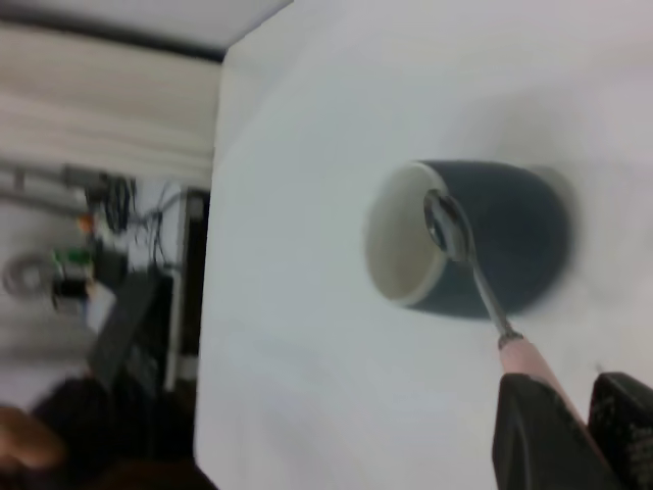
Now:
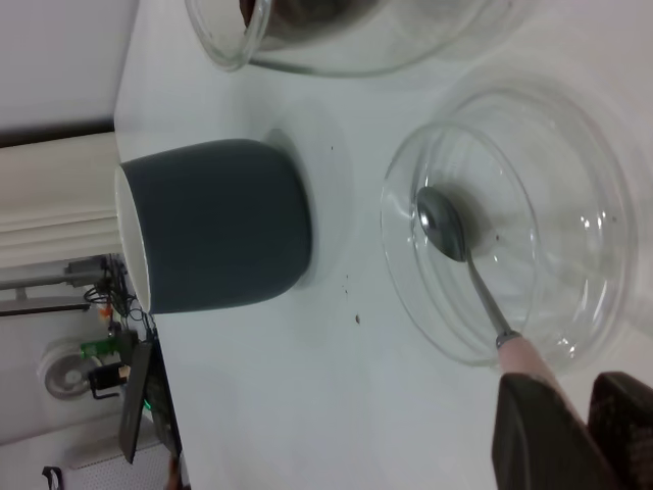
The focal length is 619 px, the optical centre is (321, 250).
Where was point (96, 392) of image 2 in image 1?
[56, 301]
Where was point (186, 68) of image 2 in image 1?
[402, 57]
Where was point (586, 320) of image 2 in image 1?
out of view
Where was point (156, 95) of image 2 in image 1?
[327, 62]
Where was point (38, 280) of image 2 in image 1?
[38, 172]
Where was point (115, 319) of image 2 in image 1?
[98, 231]
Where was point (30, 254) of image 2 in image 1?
[104, 163]
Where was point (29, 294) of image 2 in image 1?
[26, 183]
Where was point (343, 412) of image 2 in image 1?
hidden
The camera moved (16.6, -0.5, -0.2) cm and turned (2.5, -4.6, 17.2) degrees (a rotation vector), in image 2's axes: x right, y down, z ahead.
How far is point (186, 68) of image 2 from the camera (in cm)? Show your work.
Match in image 1: (402, 57)
Lens distortion: small
Without the rotation = (402, 57) rotated by (-2.5, 4.6, -17.2) degrees = (394, 62)
Disparity in x = 394 - 186 = 208 px
Pixels from centre = 394 - 321 = 73 px
Depth = (focal length * move right - pixels from centre * move ahead) / disparity = (619 * 16.6 - 73 * (-0.2)) / 208 = (10275.4 - (-14.6)) / 208 = 10290 / 208 = 49.5 cm
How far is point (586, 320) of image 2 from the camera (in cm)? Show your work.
Match in image 1: out of view, so can't triangulate
Estimated depth ≈ 17.4 cm
